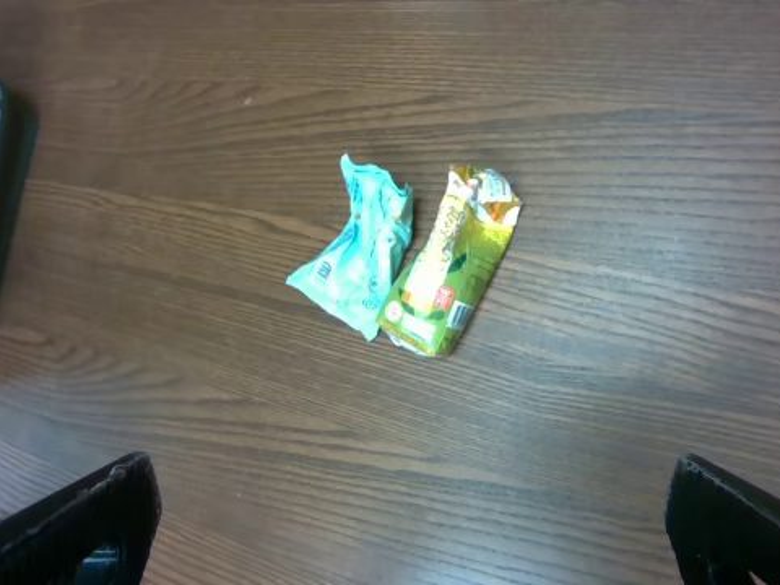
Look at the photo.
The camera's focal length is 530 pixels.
1. Is the fingertip distance to the green packet shorter than 43cm?
Yes
